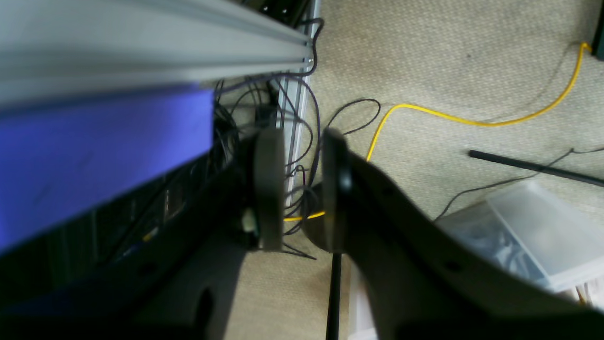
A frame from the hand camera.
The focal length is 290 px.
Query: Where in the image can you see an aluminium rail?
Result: (x=120, y=43)
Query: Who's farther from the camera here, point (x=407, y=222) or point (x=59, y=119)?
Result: Point (x=59, y=119)
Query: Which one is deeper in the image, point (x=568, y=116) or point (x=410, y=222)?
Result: Point (x=568, y=116)
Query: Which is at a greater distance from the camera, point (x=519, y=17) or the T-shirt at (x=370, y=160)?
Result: Can't see any T-shirt
